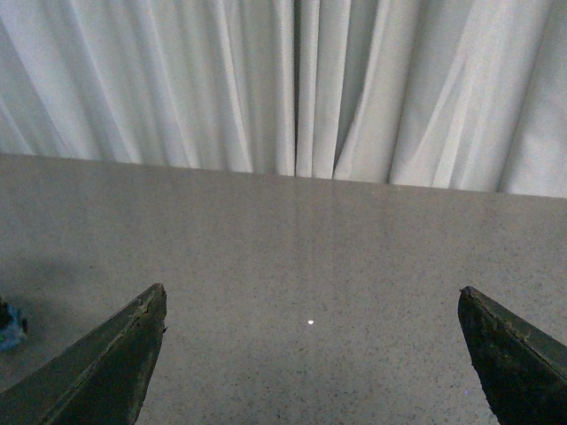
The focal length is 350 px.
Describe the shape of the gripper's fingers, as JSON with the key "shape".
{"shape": "tapered"}
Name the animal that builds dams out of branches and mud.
The beaver
Give me the depth of the white pleated curtain at (301, 88). Use metres.
0.572
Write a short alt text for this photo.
A mostly bare grey surface in front of a pale curtain, with two dark gripper fingers reaching in from the bottom corners.
I'd like the distance from the camera to the spot at (120, 188). Use metres.
0.676
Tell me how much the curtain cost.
I can't tell what the curtain cost from a photo.
